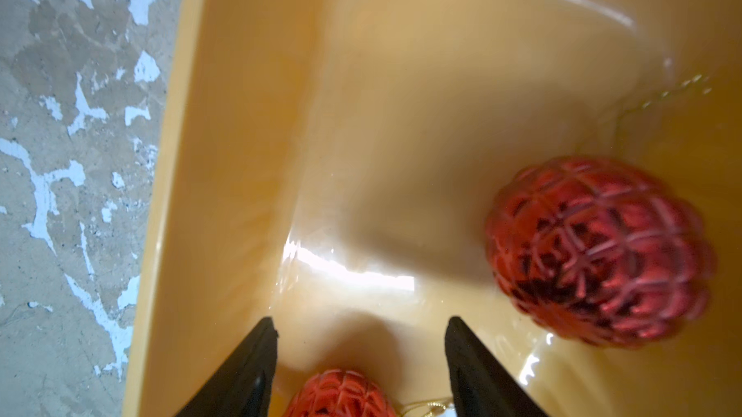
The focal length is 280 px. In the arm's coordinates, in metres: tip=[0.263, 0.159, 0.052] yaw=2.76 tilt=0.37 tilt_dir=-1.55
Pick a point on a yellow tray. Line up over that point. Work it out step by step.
Yellow tray: at (387, 68)
Where the gripper would land: (373, 278)
Error right in the picture ≈ 0.006 m
Error up in the picture ≈ 0.091 m
Picture right, in the arm's axes = (cos(yaw), sin(yaw)) = (cos(2.76), sin(2.76)) = (-0.928, 0.372)
Picture up, in the arm's axes = (-sin(yaw), cos(yaw)) = (-0.372, -0.928)
Move = error right × picture right + error up × picture up = 0.006 × (-0.928, 0.372) + 0.091 × (-0.372, -0.928) = (-0.039, -0.082) m
New position = tip + move = (0.263, 0.159) + (-0.039, -0.082) = (0.224, 0.077) m
Length of the move = √((-0.039)² + (-0.082)²) = 0.091 m
Lined up already (within 0.02 m)? 0.091 ≥ 0.02, so no
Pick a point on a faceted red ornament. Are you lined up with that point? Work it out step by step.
Faceted red ornament: at (599, 252)
Where the gripper would land: (373, 278)
Error right in the picture ≈ 0.064 m
Error up in the picture ≈ 0.036 m
Picture right, in the arm's axes = (cos(yaw), sin(yaw)) = (cos(2.76), sin(2.76)) = (-0.928, 0.372)
Picture up, in the arm's axes = (-sin(yaw), cos(yaw)) = (-0.372, -0.928)
Move = error right × picture right + error up × picture up = 0.064 × (-0.928, 0.372) + 0.036 × (-0.372, -0.928) = (-0.073, -0.010) m
New position = tip + move = (0.263, 0.159) + (-0.073, -0.010) = (0.190, 0.149) m
Length of the move = √((-0.073)² + (-0.010)²) = 0.074 m
Lined up (within 0.02 m)? 0.074 ≥ 0.02, so no
